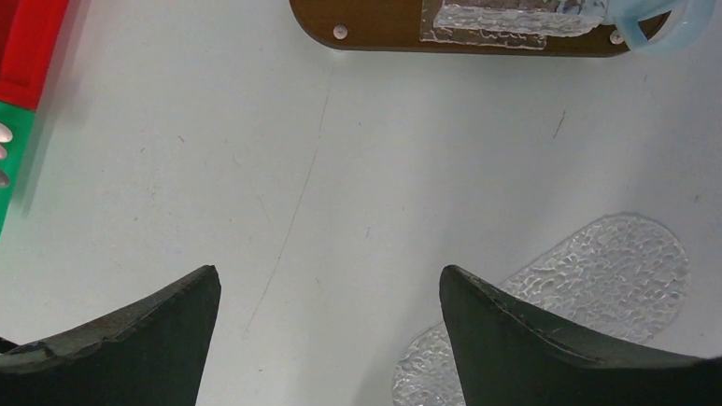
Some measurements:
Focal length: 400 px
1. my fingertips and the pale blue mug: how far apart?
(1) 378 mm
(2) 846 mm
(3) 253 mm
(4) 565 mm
3
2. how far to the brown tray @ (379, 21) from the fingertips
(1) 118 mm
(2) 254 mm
2
